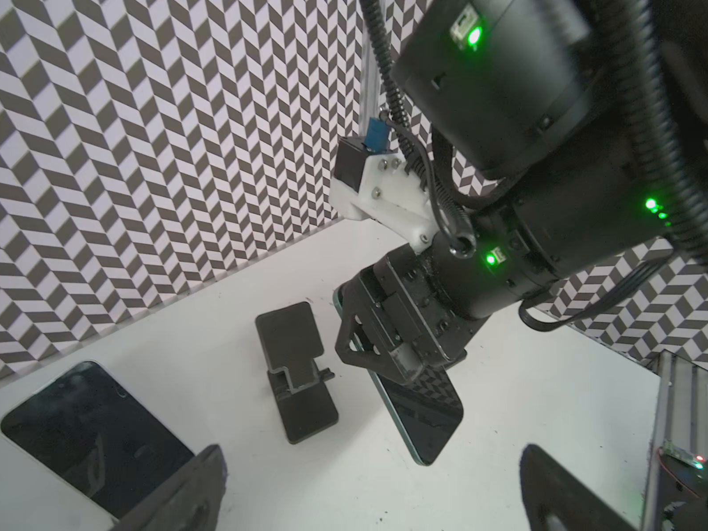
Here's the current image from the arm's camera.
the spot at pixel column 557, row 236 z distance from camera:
119 mm
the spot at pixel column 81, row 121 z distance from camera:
386 mm
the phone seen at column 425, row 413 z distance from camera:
243 mm
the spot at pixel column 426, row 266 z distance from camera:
171 mm
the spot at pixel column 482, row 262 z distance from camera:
144 mm
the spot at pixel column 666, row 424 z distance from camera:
402 mm
